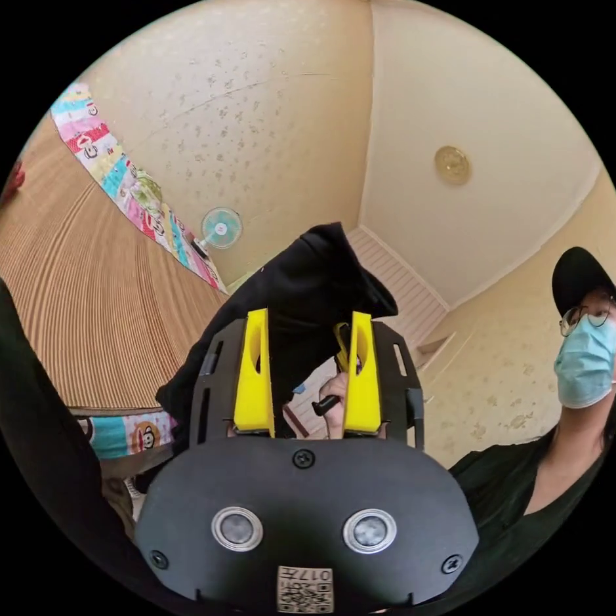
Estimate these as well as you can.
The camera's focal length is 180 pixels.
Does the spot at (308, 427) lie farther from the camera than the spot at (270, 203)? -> yes
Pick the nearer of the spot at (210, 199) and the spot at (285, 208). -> the spot at (210, 199)
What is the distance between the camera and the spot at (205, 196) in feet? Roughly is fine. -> about 4 ft
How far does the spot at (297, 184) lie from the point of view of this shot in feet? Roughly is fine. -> about 5 ft
